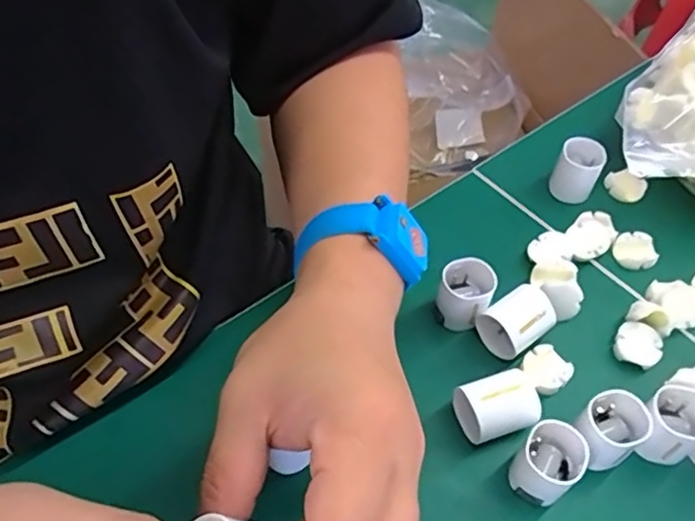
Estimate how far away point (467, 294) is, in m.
0.346
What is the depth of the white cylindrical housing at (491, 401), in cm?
32.2
